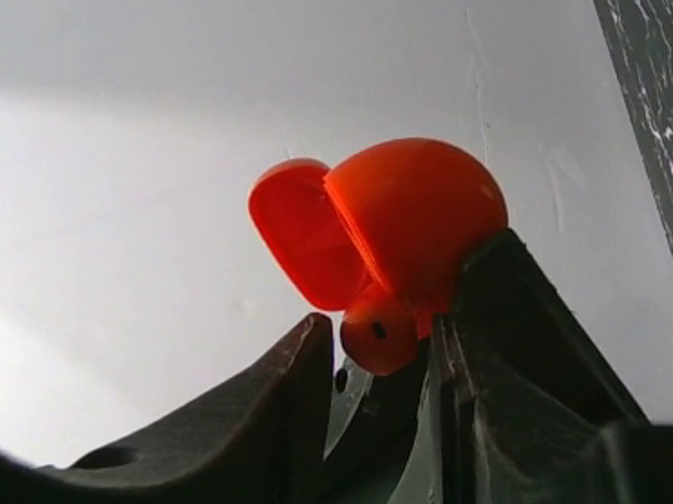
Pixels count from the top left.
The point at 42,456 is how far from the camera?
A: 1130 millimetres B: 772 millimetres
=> B
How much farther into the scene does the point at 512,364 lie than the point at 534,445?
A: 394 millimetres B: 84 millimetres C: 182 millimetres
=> B
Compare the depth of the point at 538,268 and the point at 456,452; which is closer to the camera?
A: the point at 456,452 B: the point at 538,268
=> A
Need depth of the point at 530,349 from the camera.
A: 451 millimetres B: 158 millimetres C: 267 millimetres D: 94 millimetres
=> B
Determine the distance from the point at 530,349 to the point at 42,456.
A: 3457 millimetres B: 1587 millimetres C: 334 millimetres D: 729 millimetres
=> D
